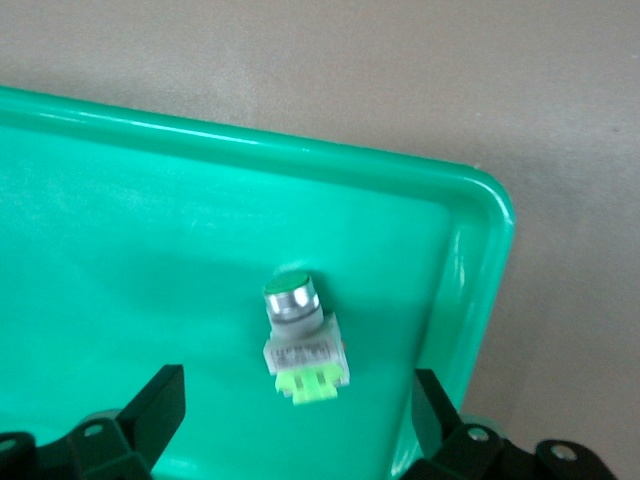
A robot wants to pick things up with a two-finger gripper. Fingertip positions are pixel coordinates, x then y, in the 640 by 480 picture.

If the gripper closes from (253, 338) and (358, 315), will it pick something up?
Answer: Yes

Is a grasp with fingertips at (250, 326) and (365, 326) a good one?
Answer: Yes

